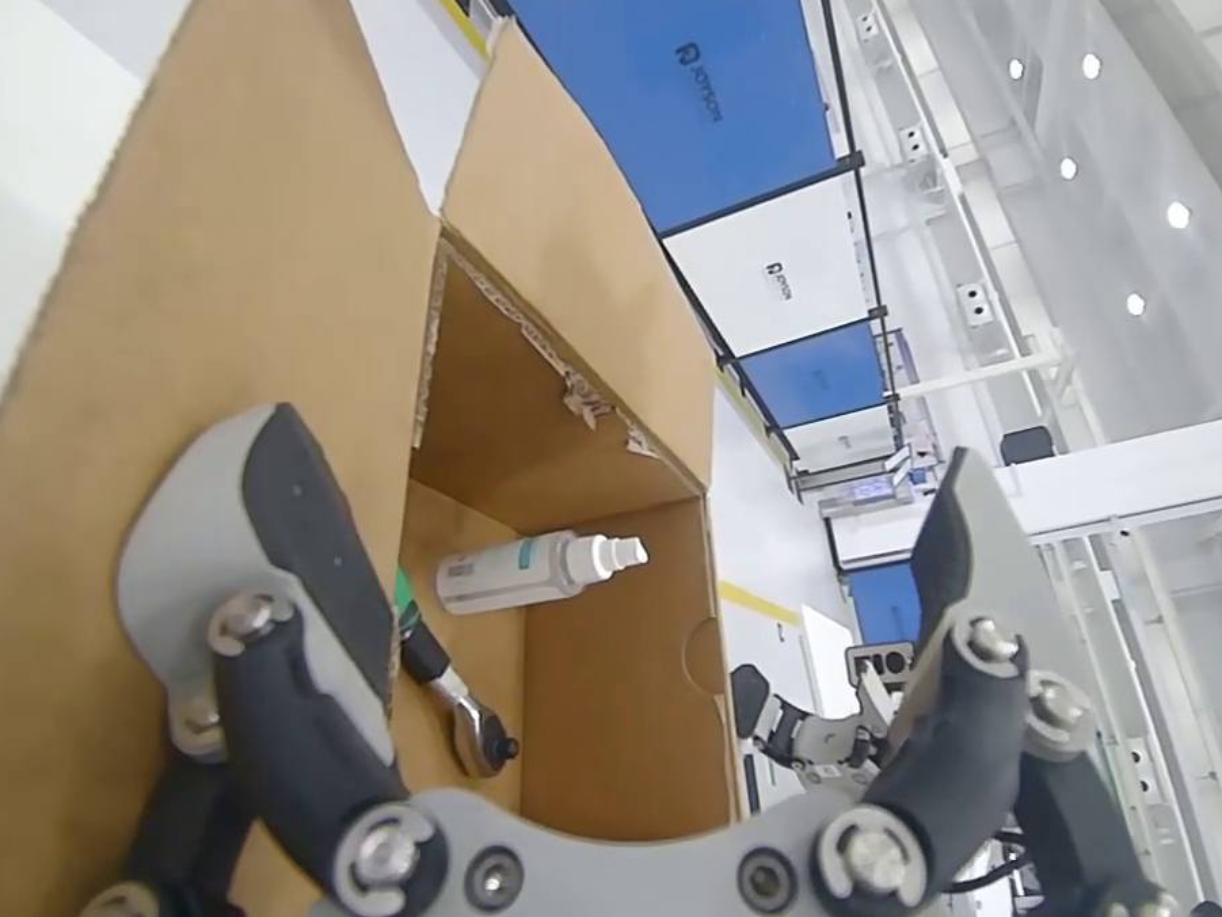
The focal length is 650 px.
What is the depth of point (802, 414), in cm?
538.8
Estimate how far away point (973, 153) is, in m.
8.908
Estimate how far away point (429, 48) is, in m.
1.890
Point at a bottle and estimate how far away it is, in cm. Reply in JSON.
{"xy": [521, 574], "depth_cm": 38.3}
